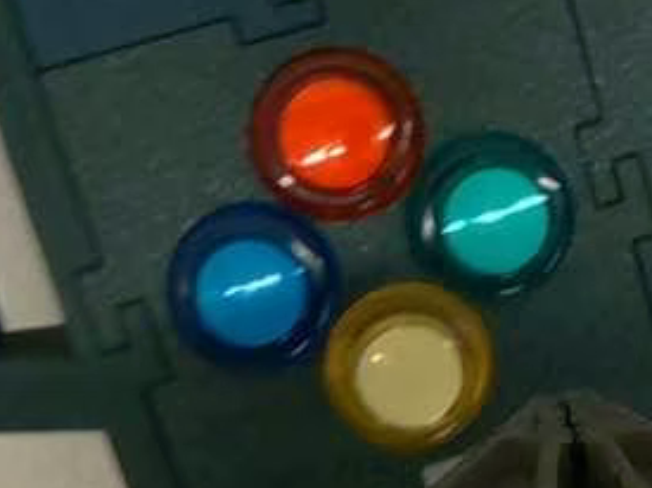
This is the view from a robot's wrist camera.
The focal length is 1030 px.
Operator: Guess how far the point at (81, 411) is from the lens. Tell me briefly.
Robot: The distance from the camera to the point at (81, 411) is 20.7 cm.
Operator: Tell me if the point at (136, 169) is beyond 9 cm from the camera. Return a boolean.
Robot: True
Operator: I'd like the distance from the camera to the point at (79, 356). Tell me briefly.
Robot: The estimated depth of the point at (79, 356) from the camera is 20.5 cm.
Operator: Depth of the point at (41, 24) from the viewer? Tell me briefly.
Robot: In camera coordinates, the point at (41, 24) has a depth of 19.8 cm.
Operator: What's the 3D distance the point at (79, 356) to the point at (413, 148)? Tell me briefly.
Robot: Measured in 3D, the distance from the point at (79, 356) to the point at (413, 148) is 7.5 cm.
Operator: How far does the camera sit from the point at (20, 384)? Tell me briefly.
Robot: The point at (20, 384) sits 20.6 cm from the camera.
